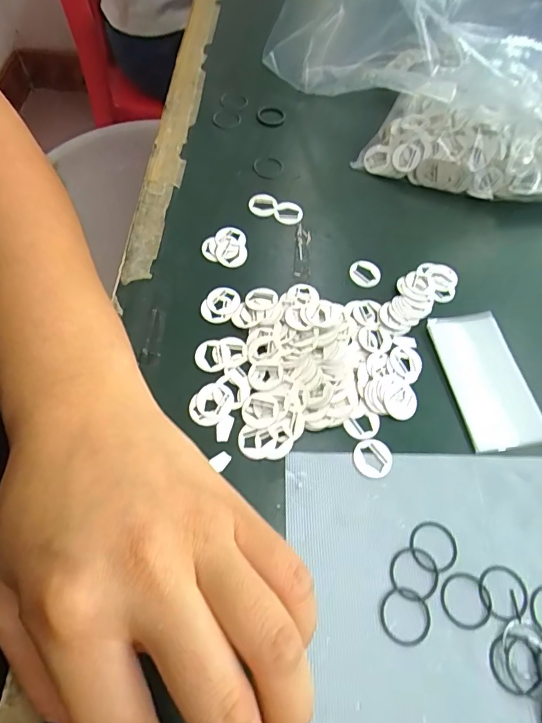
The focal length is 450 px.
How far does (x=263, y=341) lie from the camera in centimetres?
23.5

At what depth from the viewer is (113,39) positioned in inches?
32.71

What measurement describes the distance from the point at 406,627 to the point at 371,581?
0.067ft

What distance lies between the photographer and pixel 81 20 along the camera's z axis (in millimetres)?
692

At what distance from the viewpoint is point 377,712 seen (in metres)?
0.166

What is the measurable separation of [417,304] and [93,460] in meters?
0.189

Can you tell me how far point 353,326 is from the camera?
24.4 cm

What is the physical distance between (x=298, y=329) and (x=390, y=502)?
96mm

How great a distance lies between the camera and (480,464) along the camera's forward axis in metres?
0.214

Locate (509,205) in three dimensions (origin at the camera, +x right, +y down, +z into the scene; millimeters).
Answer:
(160, -104, 299)

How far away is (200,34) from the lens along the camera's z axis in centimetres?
37.7

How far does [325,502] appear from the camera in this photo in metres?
0.202

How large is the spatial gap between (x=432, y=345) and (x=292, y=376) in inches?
3.20

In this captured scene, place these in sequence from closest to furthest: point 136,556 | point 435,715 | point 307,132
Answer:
point 136,556
point 435,715
point 307,132

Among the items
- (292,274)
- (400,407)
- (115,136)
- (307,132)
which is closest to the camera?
(400,407)

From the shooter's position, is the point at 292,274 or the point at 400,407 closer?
the point at 400,407

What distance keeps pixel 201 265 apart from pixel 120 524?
0.167 metres

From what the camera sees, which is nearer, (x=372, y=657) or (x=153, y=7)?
(x=372, y=657)

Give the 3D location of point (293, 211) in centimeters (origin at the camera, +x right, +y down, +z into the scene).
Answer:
(1.4, -9.6, 28.4)

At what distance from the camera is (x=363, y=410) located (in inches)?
8.77

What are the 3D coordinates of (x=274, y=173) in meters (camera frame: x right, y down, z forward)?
(0.003, -0.128, 0.302)

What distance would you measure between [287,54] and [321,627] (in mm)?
370

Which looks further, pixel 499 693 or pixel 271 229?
pixel 271 229
